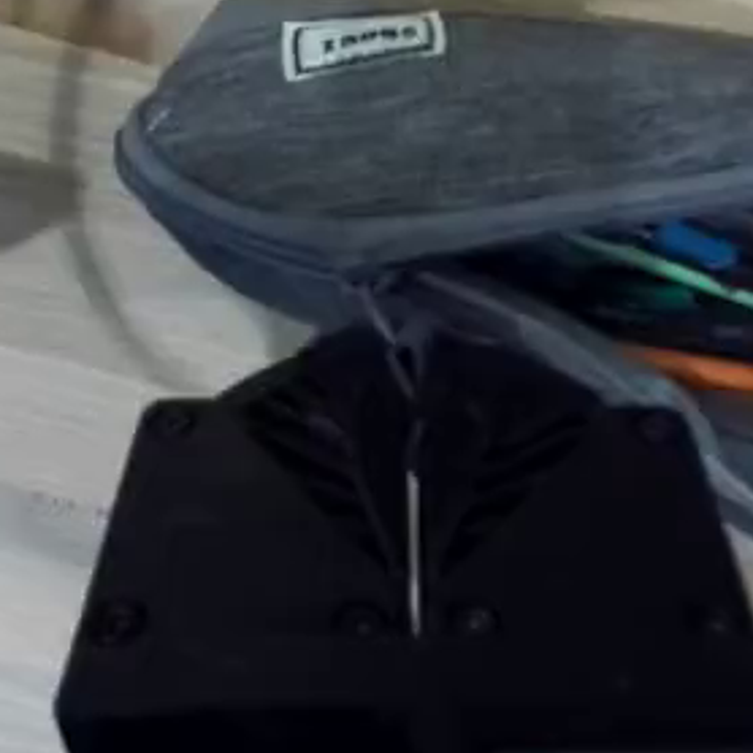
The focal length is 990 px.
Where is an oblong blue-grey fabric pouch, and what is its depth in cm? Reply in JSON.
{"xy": [361, 139], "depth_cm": 21.6}
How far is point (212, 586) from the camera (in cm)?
11.2
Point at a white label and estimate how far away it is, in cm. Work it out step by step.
Location: (331, 44)
Edges: (282, 52), (446, 38)
Span in pixels = sqrt((446 - 282)**2 + (52 - 38)**2) = 165 px
Actual span ~ 3.8 cm
Depth = focal length * actual span / span in pixels = 990 * 3.8 / 165 = 22.8 cm
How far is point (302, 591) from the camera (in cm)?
11.1
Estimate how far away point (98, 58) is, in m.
0.269
